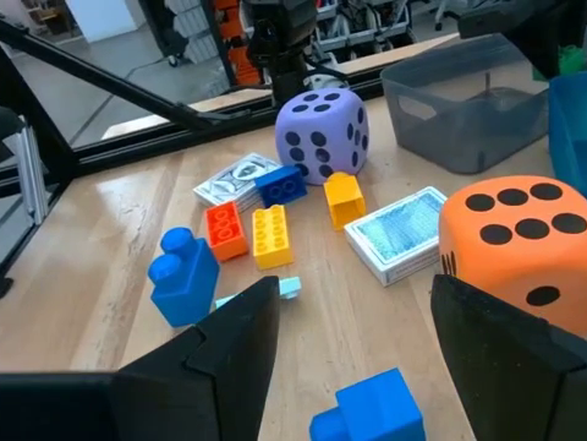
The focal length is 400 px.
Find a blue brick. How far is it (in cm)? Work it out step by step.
Pixel: (280, 185)
Opposite edges: (260, 194), (302, 177)
Size in pixels = √((302 − 260)² + (194 − 177)²) = 45 px
Physical size ≈ 4.7 cm
Depth = focal length × physical size ÷ size in pixels = 400 × 4.7 ÷ 45 = 41.8 cm
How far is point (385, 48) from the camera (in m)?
2.053
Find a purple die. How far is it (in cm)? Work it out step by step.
Pixel: (321, 121)
Opposite edges: (276, 145), (367, 127)
Size in pixels = √((367 − 276)² + (145 − 127)²) = 93 px
Physical size ≈ 9.8 cm
Depth = focal length × physical size ÷ size in pixels = 400 × 9.8 ÷ 93 = 42.2 cm
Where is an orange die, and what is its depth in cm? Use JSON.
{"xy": [525, 240], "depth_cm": 21.0}
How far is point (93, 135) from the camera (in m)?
2.891
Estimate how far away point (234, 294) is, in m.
0.340
